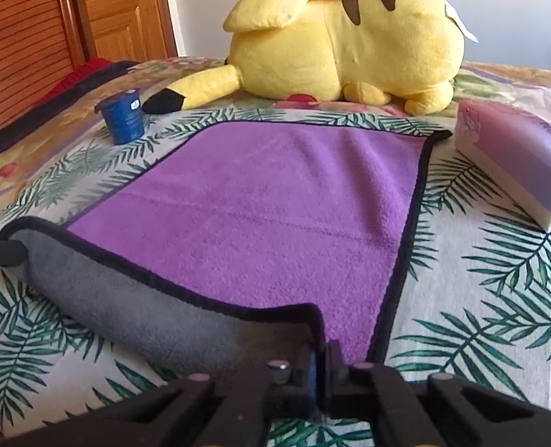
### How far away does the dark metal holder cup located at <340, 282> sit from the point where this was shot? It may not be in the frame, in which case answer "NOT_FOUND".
NOT_FOUND

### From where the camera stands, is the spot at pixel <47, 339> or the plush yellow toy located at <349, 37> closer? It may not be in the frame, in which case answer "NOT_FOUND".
the spot at pixel <47, 339>

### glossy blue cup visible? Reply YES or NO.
YES

